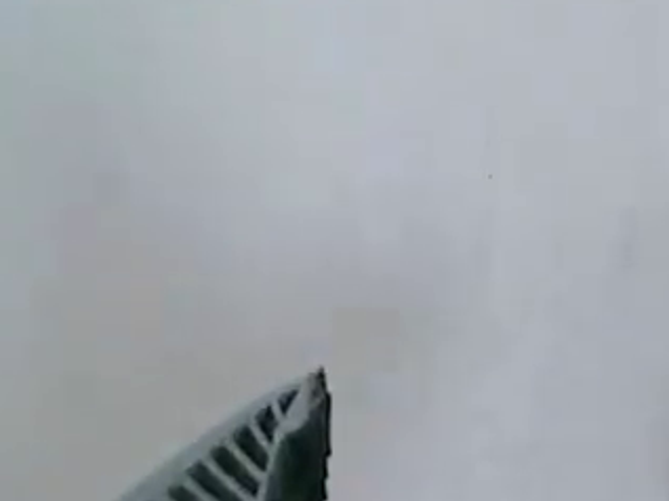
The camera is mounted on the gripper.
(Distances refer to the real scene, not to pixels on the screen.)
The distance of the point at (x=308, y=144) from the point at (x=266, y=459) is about 154mm.
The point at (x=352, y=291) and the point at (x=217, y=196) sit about 46mm from each other.
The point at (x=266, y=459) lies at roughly 104mm from the camera.
